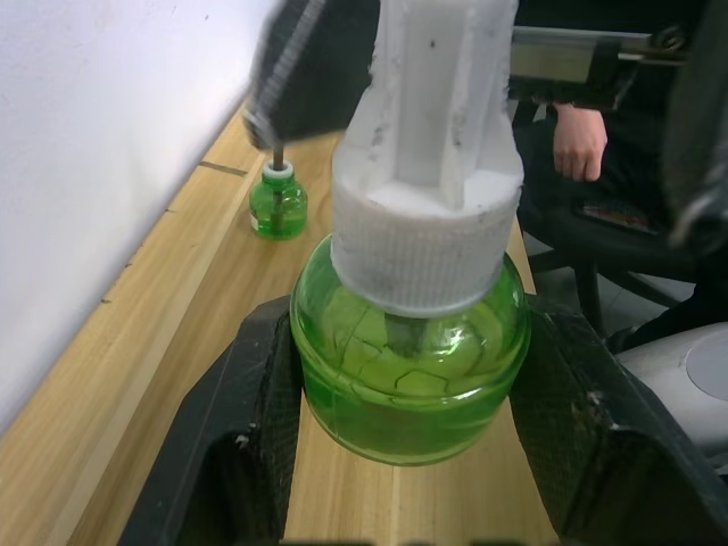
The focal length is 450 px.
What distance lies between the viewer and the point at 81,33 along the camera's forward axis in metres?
0.244

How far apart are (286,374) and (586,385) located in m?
0.045

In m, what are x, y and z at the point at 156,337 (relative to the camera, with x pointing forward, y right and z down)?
(0.270, -0.122, 0.042)

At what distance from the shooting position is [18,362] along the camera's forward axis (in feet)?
0.786

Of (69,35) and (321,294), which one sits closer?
(321,294)

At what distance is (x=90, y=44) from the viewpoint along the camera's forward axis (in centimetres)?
25.2

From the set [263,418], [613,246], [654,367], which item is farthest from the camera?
[613,246]

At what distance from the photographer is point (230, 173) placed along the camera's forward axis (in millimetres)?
404

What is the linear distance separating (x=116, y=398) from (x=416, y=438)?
220 mm

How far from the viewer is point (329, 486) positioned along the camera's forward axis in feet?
0.716

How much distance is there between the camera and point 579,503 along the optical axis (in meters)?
0.063

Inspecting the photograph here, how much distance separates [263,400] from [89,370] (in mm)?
236

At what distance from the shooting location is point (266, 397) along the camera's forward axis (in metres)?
0.062

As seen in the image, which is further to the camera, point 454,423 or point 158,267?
point 158,267

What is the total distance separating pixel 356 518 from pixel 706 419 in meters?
0.226

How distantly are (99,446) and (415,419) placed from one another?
0.214 meters

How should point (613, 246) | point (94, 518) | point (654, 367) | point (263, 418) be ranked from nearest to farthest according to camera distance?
1. point (263, 418)
2. point (94, 518)
3. point (654, 367)
4. point (613, 246)

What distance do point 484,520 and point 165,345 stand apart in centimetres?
19.8

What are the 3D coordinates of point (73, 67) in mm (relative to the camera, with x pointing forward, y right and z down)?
(242, -154, -108)

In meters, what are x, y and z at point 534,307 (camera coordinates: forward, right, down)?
(0.078, 0.030, 0.007)

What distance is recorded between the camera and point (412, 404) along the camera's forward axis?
0.067 m

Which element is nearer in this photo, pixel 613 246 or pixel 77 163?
pixel 77 163

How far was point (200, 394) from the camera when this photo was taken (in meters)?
0.064
